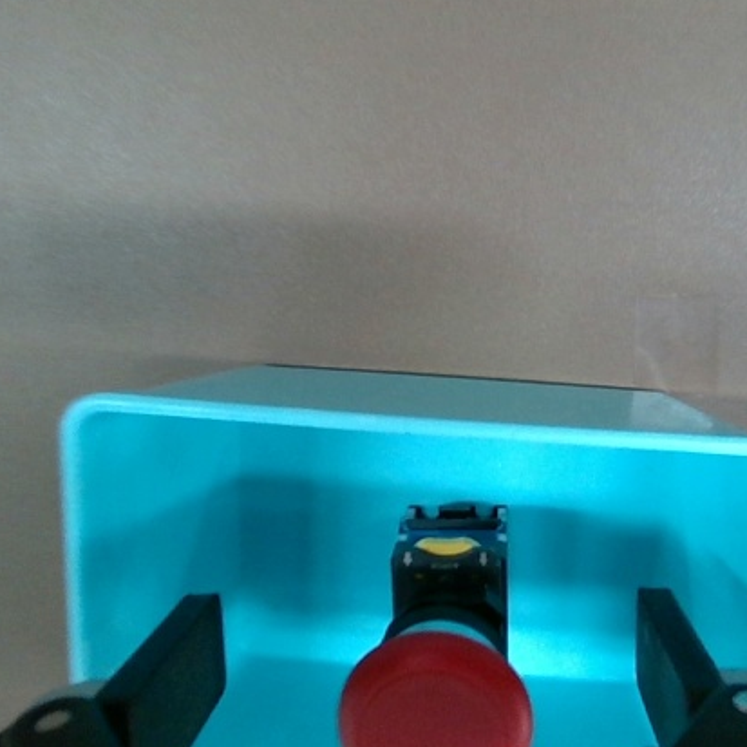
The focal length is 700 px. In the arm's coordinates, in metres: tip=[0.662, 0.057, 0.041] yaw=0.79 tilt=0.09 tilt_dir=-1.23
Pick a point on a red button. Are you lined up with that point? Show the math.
Red button: pixel (433, 700)
Spot straight below the gripper: (433, 607)
Offset right in the image ≈ 0.003 m
Offset up in the image ≈ -0.003 m
Image right, in the arm's axes = (cos(yaw), sin(yaw)) = (cos(0.79), sin(0.79)) = (0.704, 0.710)
Image up, in the arm's axes = (-sin(yaw), cos(yaw)) = (-0.710, 0.704)
Move = offset right × image right + offset up × image up = 0.003 × (0.704, 0.710) + (-0.003) × (-0.710, 0.704) = (0.004, 0.000) m
Goal = tip + move = (0.662, 0.057) + (0.004, 0.000) = (0.666, 0.057) m
Distance to move = √(0.004² + 0.000²) = 0.004 m
Lined up (within 0.02 m)? 0.004 < 0.02, so yes
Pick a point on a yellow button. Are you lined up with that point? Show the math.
Yellow button: pixel (445, 547)
Spot straight below the gripper: (433, 607)
Offset right in the image ≈ 0.003 m
Offset up in the image ≈ 0.013 m
Image right, in the arm's axes = (cos(yaw), sin(yaw)) = (cos(0.79), sin(0.79)) = (0.704, 0.710)
Image up, in the arm's axes = (-sin(yaw), cos(yaw)) = (-0.710, 0.704)
Move = offset right × image right + offset up × image up = 0.003 × (0.704, 0.710) + 0.013 × (-0.710, 0.704) = (-0.007, 0.011) m
Goal = tip + move = (0.662, 0.057) + (-0.007, 0.011) = (0.655, 0.068) m
Distance to move = √((-0.007)² + 0.011²) = 0.013 m
Lined up (within 0.02 m)? 0.013 < 0.02, so yes
